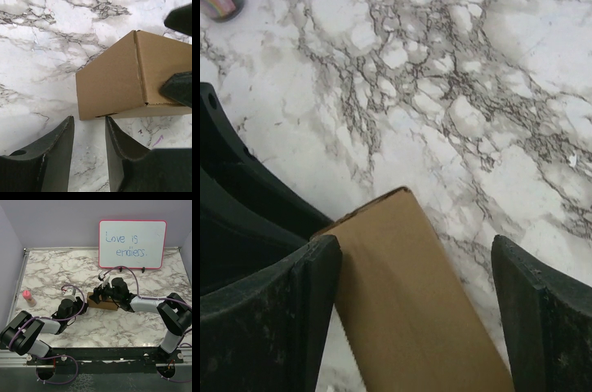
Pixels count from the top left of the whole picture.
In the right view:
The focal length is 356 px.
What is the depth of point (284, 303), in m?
0.093
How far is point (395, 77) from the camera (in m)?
0.299
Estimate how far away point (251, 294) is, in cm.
8.4
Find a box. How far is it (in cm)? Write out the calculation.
Pixel: (405, 293)
Endpoints: (350, 345), (461, 286)
Size in pixels = sqrt((461 - 350)^2 + (345 - 286)^2) = 126 px
Physical size ≈ 5.0 cm
Depth = focal length * physical size / size in pixels = 356 * 5.0 / 126 = 14.1 cm
